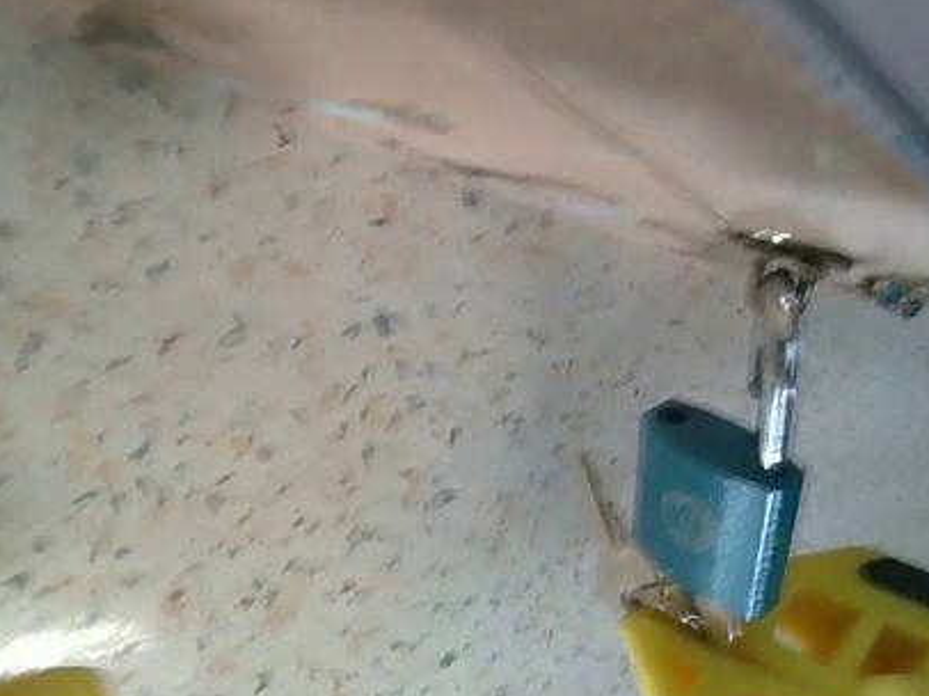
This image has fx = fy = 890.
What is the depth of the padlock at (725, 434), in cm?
13.0
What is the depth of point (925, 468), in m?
0.413
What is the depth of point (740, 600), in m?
0.129
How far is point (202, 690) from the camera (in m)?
0.134
